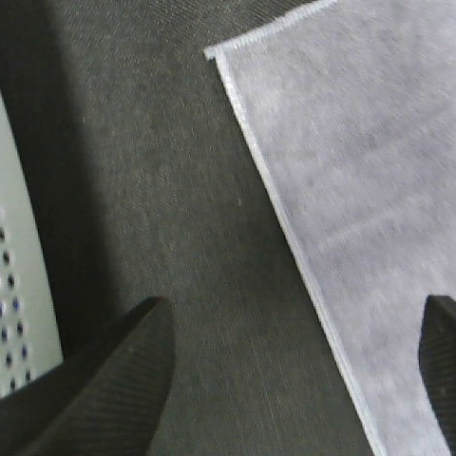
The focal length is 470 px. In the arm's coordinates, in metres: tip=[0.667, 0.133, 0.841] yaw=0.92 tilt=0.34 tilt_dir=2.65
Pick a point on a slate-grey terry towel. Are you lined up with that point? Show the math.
Slate-grey terry towel: at (424, 135)
Where the gripper would land: (305, 265)
Gap right in the image ≈ 0.057 m
Gap up in the image ≈ 0.065 m
Image right, in the arm's axes = (cos(yaw), sin(yaw)) = (cos(0.92), sin(0.92)) = (0.606, 0.796)
Image up, in the arm's axes = (-sin(yaw), cos(yaw)) = (-0.796, 0.606)
Move = gap right · image right + gap up · image up = 0.057 · (0.606, 0.796) + 0.065 · (-0.796, 0.606) = (-0.017, 0.085) m
Goal = tip + move = (0.667, 0.133) + (-0.017, 0.085) = (0.650, 0.218) m
Length of the move = √((-0.017)² + 0.085²) = 0.087 m
Lined up (within 0.02 m)? 0.087 ≥ 0.02, so no
